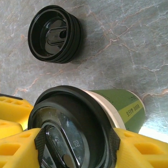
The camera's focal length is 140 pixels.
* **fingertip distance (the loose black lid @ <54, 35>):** 187 mm
